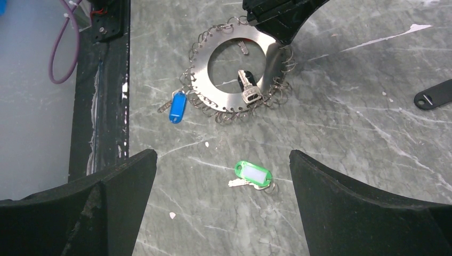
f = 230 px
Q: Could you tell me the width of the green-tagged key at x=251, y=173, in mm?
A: 22 millimeters
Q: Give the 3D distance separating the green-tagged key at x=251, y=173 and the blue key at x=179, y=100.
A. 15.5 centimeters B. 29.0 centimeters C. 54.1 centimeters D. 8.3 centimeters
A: A
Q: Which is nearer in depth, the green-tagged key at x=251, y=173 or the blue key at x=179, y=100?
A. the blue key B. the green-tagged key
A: B
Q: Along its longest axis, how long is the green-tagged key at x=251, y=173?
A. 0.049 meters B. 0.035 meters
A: A
